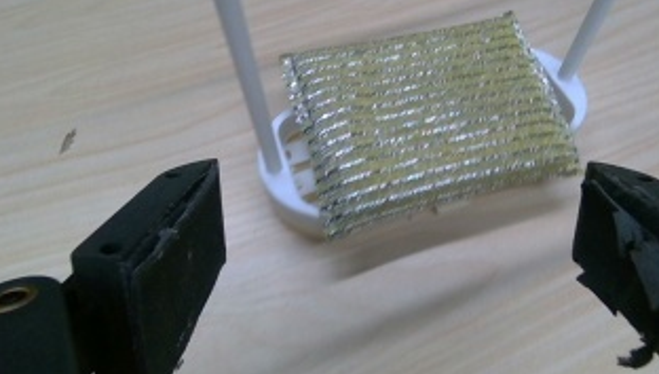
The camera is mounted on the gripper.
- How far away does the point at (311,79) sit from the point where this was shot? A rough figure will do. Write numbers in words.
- twenty-one centimetres
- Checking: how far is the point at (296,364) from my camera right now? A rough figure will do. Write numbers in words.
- twenty centimetres
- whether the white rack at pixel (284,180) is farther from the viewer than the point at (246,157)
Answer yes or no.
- no
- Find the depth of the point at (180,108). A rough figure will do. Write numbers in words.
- twenty-seven centimetres
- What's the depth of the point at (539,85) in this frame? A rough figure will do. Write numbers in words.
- twenty-one centimetres
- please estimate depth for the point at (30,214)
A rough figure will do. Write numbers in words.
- twenty-four centimetres
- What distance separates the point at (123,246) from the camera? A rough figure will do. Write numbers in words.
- seven centimetres
